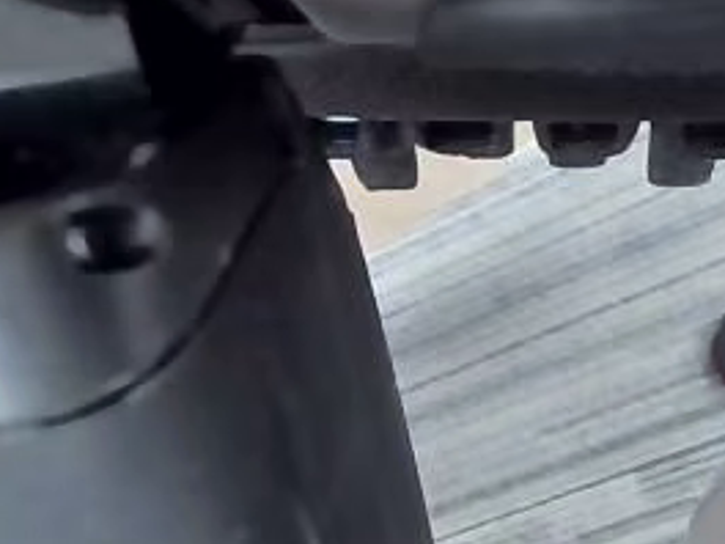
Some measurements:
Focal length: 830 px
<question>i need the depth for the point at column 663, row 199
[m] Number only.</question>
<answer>0.571</answer>
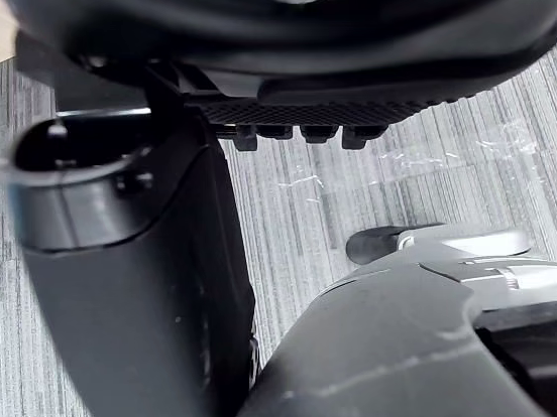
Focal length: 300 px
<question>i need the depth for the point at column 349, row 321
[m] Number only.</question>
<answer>0.096</answer>
